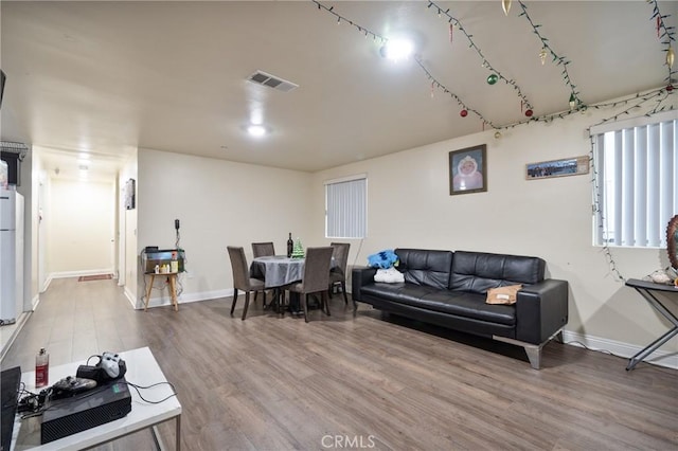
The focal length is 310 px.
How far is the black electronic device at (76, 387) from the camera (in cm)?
134.3
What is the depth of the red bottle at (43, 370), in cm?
151.9
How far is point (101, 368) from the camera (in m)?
1.45
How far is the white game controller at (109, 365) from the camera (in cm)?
145.9
